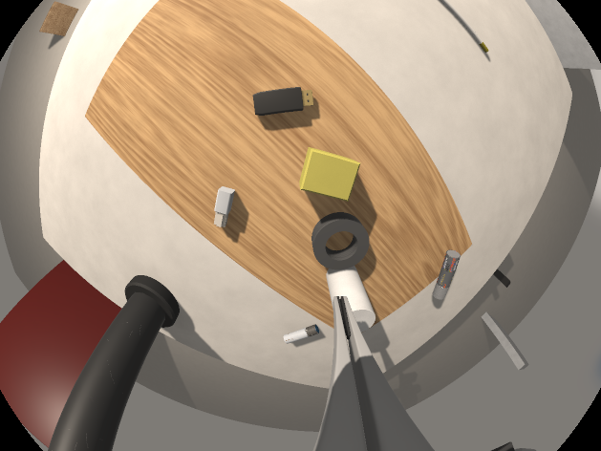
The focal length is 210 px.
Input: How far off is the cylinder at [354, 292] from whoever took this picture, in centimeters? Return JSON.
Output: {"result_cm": 18.2}
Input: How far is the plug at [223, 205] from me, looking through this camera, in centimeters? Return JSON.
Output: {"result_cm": 18.5}
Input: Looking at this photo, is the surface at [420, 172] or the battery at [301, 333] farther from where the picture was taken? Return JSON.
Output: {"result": "battery at [301, 333]"}
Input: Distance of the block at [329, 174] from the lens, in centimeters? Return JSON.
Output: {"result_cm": 16.0}
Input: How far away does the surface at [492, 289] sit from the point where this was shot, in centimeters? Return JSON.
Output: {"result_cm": 146.7}
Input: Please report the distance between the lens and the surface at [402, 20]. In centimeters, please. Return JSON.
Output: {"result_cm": 12.3}
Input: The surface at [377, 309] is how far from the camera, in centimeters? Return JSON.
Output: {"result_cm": 26.6}
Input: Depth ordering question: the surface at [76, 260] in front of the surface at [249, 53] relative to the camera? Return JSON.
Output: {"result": false}
